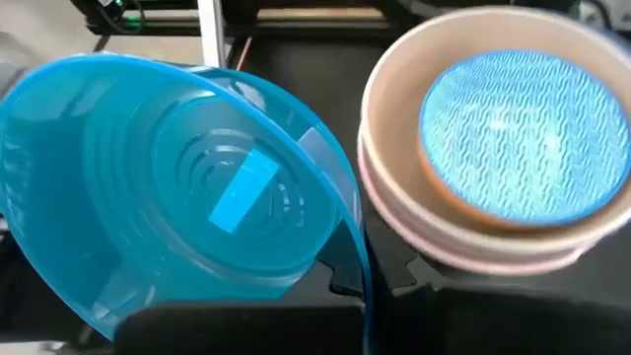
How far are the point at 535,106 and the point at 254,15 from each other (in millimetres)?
363

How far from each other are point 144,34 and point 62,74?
18.60 inches

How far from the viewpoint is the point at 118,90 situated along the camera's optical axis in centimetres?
10.9

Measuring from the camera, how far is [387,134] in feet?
0.789

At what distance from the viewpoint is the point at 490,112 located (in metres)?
0.216

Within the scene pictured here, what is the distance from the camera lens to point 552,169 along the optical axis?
0.640 feet

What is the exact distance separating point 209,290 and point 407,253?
0.329ft

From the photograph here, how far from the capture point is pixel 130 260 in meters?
0.144

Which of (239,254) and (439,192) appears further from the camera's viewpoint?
(439,192)

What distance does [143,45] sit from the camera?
48.5cm

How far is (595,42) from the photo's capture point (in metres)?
0.206

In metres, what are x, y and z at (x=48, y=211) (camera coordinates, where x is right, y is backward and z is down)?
(-0.108, -0.128, 0.013)

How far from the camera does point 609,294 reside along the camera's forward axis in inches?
9.72

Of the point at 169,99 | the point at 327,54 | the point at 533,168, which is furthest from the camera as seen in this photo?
the point at 327,54

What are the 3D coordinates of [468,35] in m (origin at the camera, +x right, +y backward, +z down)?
(0.117, -0.242, -0.109)

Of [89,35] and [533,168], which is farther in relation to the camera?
[89,35]

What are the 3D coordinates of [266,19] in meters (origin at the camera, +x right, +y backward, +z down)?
(-0.067, -0.434, -0.218)

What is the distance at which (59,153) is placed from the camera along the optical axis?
0.123 m

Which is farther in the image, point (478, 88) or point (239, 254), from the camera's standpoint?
point (478, 88)

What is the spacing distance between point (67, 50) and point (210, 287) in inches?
22.82

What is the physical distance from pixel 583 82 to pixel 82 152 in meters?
0.287

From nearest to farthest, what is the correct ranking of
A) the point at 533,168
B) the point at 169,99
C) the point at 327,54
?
the point at 169,99
the point at 533,168
the point at 327,54

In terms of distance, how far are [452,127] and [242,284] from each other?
168 millimetres
